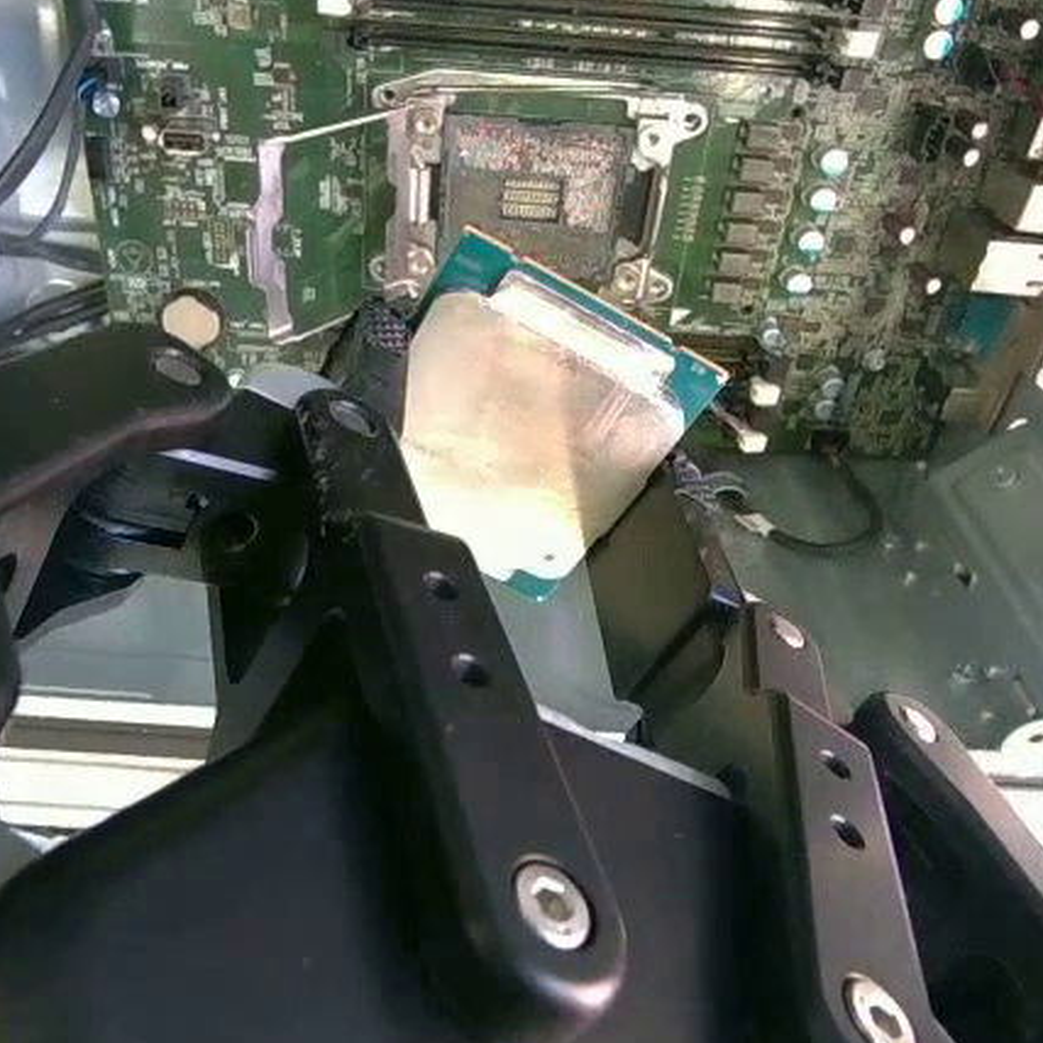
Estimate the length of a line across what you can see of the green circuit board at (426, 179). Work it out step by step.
Actual span ≈ 28.3 cm
Endpoints: (94, 179), (983, 179)
Span in the image = 983 - 94 = 889 px
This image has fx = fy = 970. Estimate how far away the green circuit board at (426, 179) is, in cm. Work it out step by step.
Depth = focal length × actual span / span in the image = 970 × 28.3 / 889 = 30.9 cm
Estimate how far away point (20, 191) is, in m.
0.330
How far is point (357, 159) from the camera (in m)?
0.307
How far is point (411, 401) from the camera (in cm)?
14.1
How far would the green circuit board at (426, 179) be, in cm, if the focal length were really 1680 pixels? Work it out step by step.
Depth = focal length × actual span / span in the image = 1680 × 28.3 / 889 = 53.5 cm
